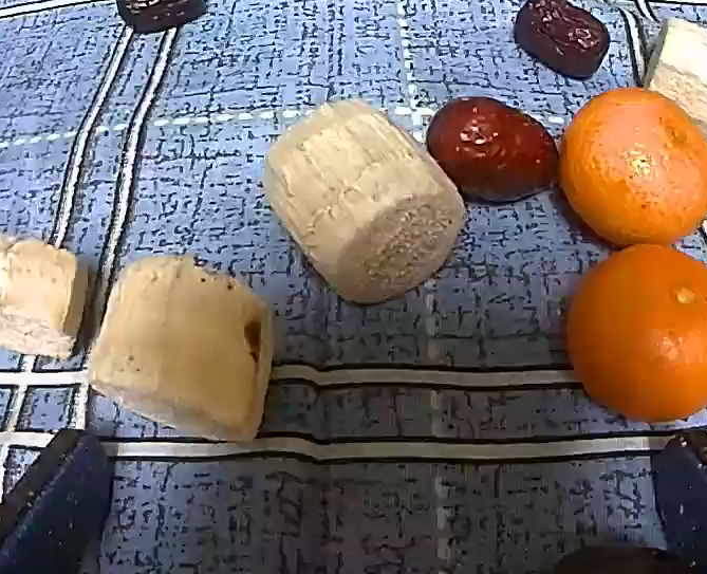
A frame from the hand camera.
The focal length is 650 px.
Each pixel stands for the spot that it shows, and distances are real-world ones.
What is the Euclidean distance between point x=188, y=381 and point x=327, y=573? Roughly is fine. About 40 mm
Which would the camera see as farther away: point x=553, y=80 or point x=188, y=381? Point x=553, y=80
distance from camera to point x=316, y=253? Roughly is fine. About 114 mm
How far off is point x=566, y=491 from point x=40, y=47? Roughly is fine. About 198 mm
